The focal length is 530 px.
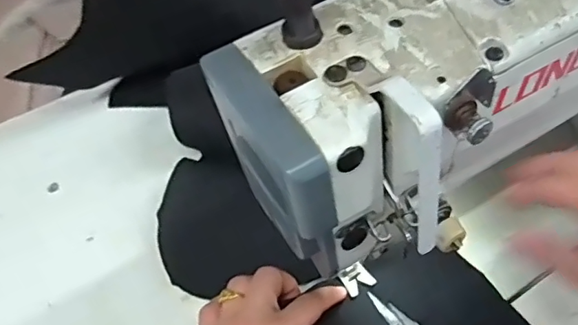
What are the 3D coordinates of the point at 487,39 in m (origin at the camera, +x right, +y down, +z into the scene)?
(0.090, -0.056, 0.232)

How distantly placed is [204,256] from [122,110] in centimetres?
19.0

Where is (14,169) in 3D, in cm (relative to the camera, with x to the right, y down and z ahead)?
(-23.2, 0.8, 53.5)

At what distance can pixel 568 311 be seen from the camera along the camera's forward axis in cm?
36.7

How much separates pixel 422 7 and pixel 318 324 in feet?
0.796

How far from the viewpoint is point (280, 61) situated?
0.241 m

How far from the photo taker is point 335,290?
0.394 meters

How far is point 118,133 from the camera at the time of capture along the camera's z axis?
53.8 centimetres

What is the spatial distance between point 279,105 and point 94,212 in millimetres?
319

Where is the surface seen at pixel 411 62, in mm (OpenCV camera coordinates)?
(54, -44, 230)

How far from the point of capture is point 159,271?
44.8 cm

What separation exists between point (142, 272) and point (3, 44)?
109.4cm

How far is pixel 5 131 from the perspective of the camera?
56.8 centimetres

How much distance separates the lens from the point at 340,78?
0.750ft

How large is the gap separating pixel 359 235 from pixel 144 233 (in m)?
0.242

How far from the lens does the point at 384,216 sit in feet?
0.931

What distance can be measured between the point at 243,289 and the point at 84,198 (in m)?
0.196

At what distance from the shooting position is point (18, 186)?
1.712 ft
